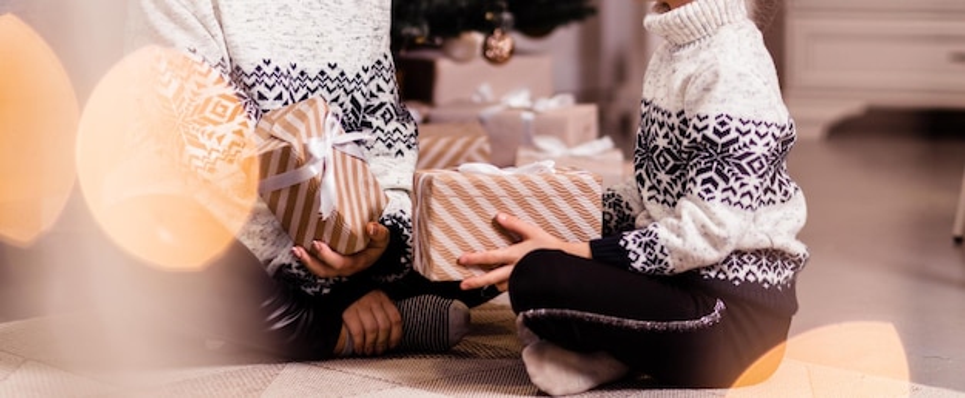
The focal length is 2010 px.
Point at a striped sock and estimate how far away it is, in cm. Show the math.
Position in the image: (432, 323)
Edges: (403, 326), (469, 320)
Size in the image = sqrt((469 - 403)^2 + (326 - 320)^2) = 66 px
Physical size ≈ 7.5 cm
Depth = focal length * physical size / size in the image = 2010 * 7.5 / 66 = 228.4 cm
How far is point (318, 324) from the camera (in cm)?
222.9
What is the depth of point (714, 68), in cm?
203.6
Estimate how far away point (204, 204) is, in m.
2.159
